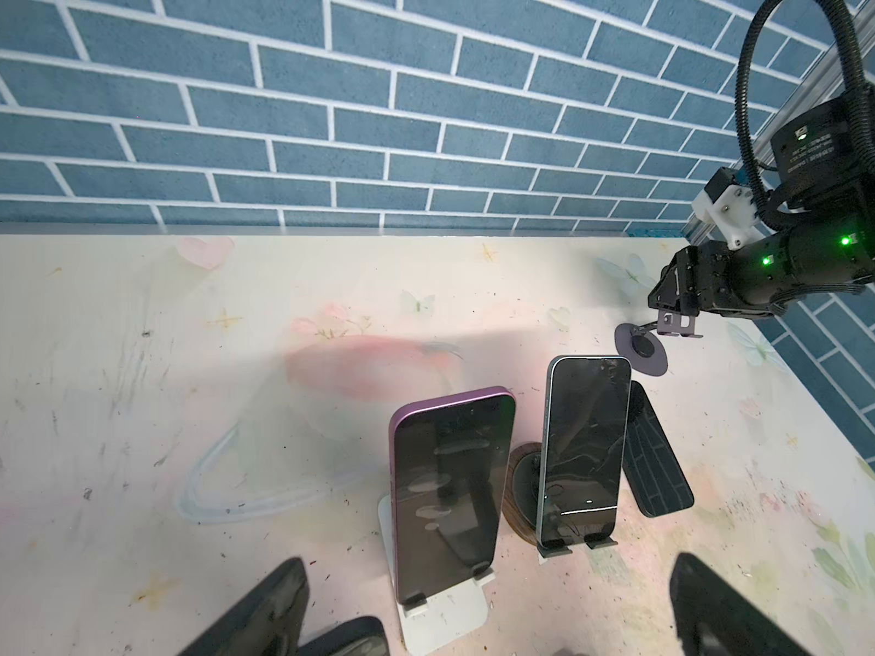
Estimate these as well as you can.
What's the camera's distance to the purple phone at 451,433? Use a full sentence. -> The camera sees the purple phone at 451,433 at a depth of 19.2 centimetres.
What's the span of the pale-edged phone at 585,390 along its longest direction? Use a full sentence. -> Lengthwise, the pale-edged phone at 585,390 comes in at around 14.4 centimetres.
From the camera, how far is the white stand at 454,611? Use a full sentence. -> From where the picture was taken, the white stand at 454,611 is about 28.2 centimetres away.
